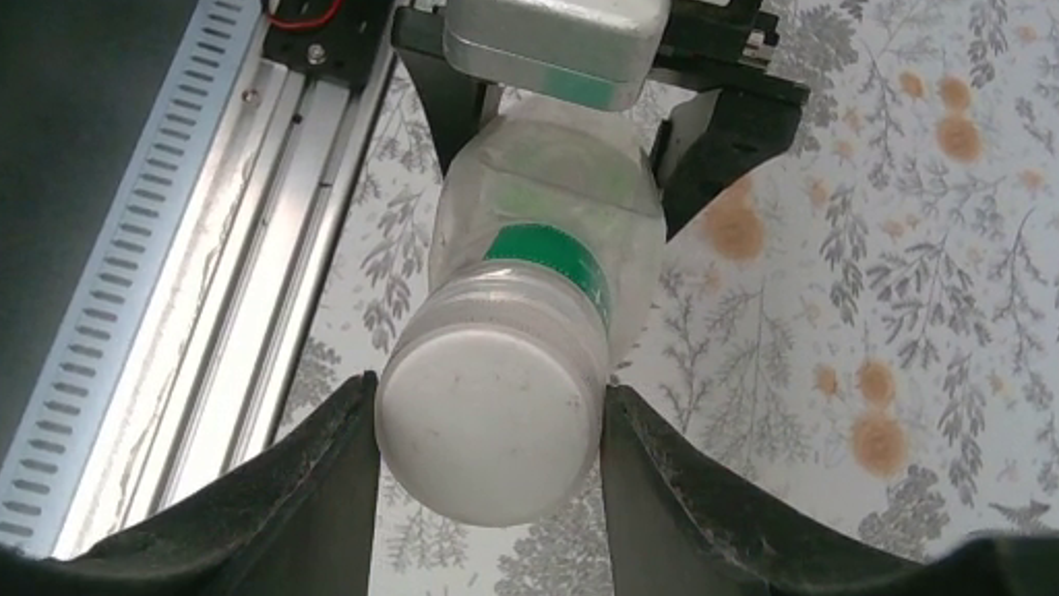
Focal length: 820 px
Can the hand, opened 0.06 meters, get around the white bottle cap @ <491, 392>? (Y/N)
Y.

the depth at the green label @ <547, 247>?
About 0.173 meters.

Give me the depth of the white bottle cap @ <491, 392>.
About 0.136 meters.

